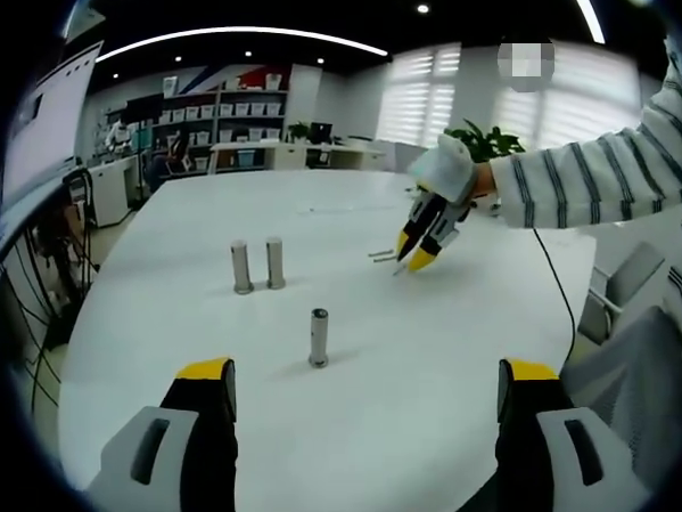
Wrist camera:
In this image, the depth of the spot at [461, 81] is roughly 2.21 meters.
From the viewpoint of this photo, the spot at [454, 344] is 0.24 meters away.
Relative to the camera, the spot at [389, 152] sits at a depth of 3.62 meters.
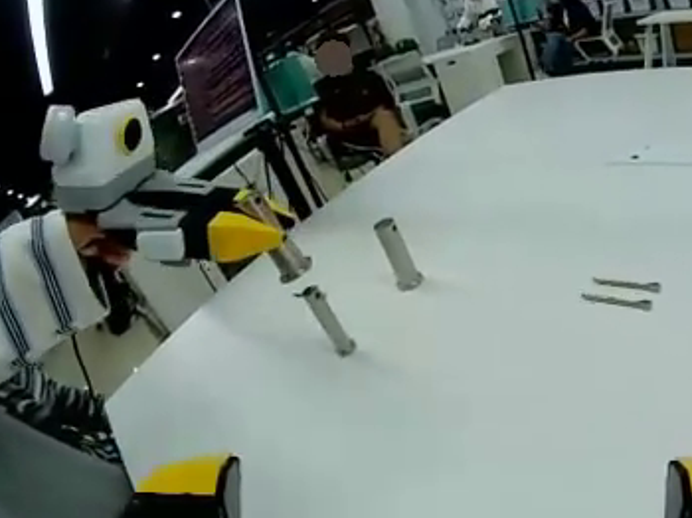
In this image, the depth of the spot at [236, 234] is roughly 0.26 meters.
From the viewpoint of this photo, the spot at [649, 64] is 2.11 meters away.
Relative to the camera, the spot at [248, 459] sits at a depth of 0.28 meters.
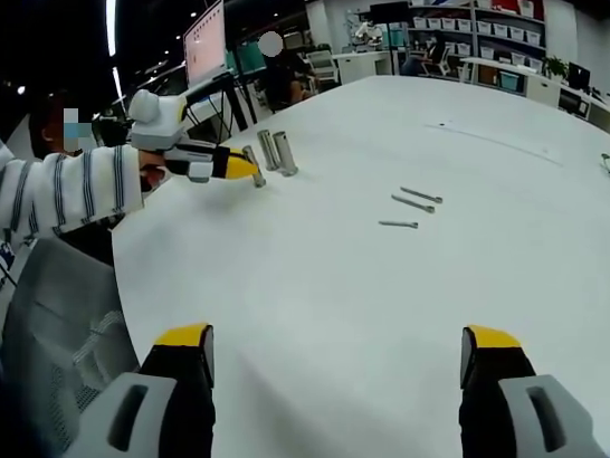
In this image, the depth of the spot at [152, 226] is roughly 0.36 meters.
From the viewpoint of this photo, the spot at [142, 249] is 0.32 meters away.
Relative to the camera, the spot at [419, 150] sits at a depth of 0.32 meters.
